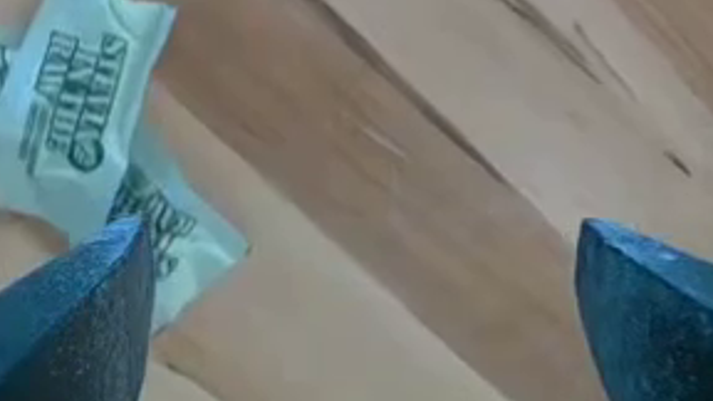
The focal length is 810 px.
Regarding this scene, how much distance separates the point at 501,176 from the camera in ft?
0.737

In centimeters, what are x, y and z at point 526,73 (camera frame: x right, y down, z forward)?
(4.5, -3.5, 22.0)

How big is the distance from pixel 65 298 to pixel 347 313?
147 millimetres

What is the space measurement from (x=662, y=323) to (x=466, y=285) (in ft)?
0.460

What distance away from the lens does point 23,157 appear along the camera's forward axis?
0.185 m

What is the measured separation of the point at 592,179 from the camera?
0.231 metres

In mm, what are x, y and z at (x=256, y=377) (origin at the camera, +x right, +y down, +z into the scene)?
(-27, 47, 222)

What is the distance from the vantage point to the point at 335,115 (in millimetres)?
210

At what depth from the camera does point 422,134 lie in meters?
0.217

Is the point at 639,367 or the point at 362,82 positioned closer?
the point at 639,367

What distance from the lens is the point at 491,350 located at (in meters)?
0.237

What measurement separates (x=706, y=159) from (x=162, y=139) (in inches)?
6.02

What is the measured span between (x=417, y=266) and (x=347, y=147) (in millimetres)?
38

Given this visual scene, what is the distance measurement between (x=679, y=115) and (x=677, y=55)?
1.7 cm

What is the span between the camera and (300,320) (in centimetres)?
22.1

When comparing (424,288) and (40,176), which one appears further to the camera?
(424,288)

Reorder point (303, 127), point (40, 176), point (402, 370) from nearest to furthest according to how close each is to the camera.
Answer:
point (40, 176), point (303, 127), point (402, 370)

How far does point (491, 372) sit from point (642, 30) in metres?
0.104

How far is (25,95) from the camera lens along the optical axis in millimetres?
184

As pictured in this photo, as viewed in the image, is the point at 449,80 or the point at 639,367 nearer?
the point at 639,367

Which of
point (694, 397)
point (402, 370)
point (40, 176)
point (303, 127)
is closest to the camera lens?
point (694, 397)

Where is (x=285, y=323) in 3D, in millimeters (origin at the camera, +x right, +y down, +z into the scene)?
(-19, 32, 220)

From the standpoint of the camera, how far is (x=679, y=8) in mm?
226
